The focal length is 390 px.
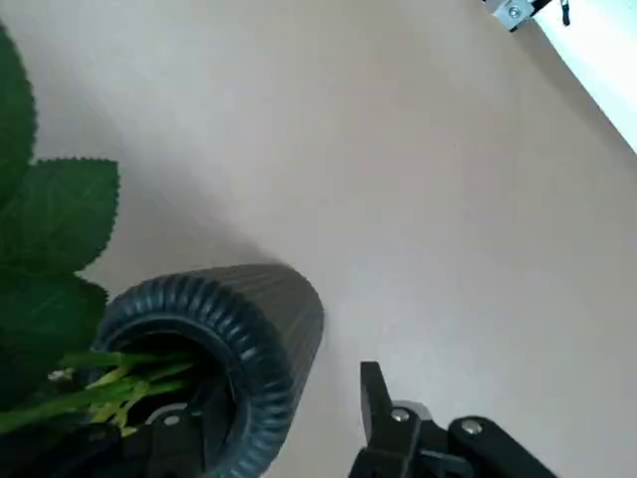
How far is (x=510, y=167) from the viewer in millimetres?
379

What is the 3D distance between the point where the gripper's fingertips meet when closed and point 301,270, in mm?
201

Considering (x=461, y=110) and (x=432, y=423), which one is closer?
(x=432, y=423)

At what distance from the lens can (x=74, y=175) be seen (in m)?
0.107

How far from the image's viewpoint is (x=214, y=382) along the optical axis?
132mm

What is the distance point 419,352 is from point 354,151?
0.650 ft

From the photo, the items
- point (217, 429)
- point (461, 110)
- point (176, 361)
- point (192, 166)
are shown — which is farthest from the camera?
point (461, 110)

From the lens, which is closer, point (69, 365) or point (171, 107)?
point (69, 365)

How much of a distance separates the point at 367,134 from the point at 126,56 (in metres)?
0.235

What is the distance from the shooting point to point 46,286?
10.4cm

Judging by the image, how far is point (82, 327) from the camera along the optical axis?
113 millimetres

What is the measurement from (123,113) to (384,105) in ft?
0.797

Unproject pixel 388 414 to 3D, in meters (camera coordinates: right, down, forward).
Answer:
(0.019, 0.049, 0.107)

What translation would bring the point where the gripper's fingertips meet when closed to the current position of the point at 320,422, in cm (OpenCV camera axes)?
(1.0, 11.0, 19.2)

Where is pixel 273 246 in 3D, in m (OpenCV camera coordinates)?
(-0.043, 0.005, 0.354)

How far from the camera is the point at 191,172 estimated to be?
351 millimetres

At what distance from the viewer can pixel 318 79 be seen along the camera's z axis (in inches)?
14.47

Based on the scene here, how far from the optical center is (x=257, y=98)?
1.185ft

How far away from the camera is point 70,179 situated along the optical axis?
0.348ft

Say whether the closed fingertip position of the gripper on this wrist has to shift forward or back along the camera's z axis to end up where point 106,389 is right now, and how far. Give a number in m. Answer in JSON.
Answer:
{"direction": "back", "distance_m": 0.028}

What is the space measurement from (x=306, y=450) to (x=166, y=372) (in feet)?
0.779

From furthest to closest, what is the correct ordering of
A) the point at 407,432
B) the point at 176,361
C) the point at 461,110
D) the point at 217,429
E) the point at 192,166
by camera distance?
1. the point at 461,110
2. the point at 192,166
3. the point at 176,361
4. the point at 217,429
5. the point at 407,432

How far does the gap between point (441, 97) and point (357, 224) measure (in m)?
0.152

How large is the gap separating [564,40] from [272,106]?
0.301m

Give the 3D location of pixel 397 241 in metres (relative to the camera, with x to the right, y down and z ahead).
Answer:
(0.073, 0.001, 0.365)

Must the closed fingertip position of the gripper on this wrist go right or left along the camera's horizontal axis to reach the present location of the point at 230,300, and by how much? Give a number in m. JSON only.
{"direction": "left", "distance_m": 0.027}

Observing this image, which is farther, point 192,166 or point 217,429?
point 192,166
